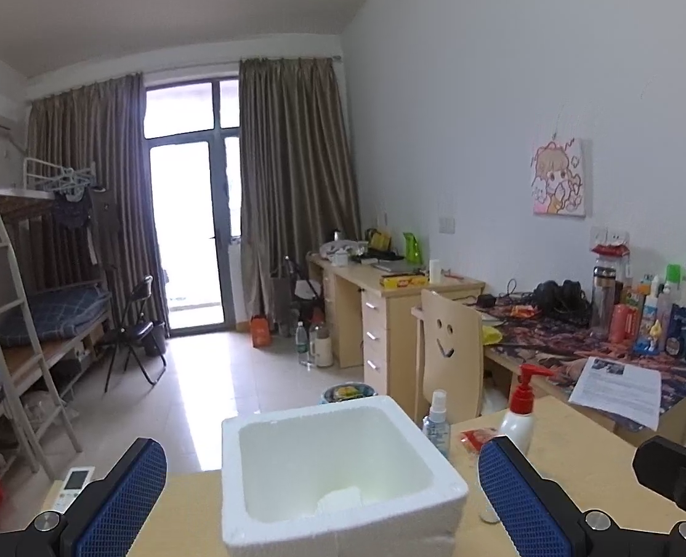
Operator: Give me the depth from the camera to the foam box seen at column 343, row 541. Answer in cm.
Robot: 21 cm
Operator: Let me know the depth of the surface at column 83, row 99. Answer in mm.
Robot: 2848 mm
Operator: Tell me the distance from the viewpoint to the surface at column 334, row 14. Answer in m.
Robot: 3.07 m
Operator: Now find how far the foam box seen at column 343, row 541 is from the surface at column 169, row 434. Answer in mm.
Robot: 1991 mm
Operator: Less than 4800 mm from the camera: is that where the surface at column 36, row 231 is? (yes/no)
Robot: yes
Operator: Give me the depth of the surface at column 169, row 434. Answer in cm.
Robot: 181 cm
